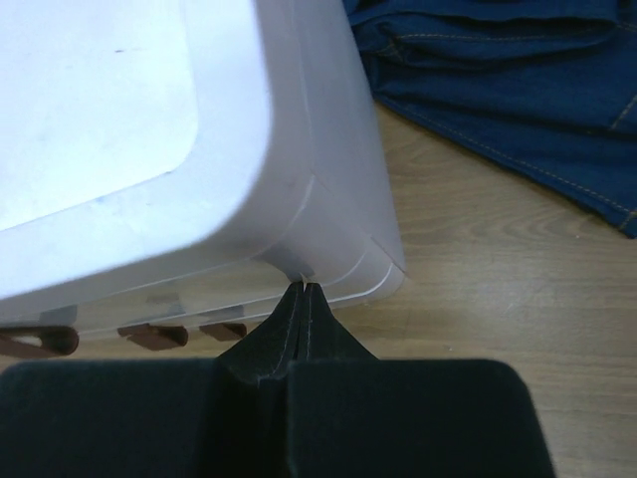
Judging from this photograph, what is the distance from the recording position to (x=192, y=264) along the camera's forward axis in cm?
10.9

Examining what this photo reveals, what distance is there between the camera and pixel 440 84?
0.313 metres

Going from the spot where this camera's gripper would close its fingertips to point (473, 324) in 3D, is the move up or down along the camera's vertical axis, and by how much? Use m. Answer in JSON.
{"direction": "down", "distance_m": 0.041}

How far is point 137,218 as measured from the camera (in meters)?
0.096

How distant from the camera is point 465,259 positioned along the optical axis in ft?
0.964

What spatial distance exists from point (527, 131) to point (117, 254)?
0.968ft

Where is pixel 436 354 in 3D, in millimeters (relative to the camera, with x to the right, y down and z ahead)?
(85, 83, 288)

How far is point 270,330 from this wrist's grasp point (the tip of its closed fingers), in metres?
0.051

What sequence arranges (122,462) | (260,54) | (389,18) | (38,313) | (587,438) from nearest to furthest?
(122,462)
(260,54)
(38,313)
(587,438)
(389,18)

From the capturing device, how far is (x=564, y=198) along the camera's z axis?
28.1 centimetres

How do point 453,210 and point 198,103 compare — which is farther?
point 453,210

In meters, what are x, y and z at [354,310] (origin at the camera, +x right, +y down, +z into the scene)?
(0.027, 0.055, 0.311)

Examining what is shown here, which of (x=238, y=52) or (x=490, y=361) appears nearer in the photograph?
(x=490, y=361)

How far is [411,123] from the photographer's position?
32.6 cm

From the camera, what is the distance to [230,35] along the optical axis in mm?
91

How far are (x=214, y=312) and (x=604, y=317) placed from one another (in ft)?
0.842

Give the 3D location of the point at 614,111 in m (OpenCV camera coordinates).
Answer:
(0.198, -0.088, 0.260)

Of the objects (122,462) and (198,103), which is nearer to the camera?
(122,462)

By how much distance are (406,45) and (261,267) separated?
9.89 inches

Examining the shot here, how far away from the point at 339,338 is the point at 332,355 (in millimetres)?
11

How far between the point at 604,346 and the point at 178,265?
0.924ft

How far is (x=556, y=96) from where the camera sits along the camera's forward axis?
27.6cm

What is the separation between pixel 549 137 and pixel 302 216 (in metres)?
0.256

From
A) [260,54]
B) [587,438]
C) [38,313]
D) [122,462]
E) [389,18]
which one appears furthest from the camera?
[389,18]

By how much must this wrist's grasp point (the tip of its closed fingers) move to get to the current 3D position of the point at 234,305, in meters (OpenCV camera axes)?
(-0.040, 0.015, 0.059)

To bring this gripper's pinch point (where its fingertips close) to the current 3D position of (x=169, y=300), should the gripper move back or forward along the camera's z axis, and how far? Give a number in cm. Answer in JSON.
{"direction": "forward", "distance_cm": 1.8}

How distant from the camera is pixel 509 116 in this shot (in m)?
0.296
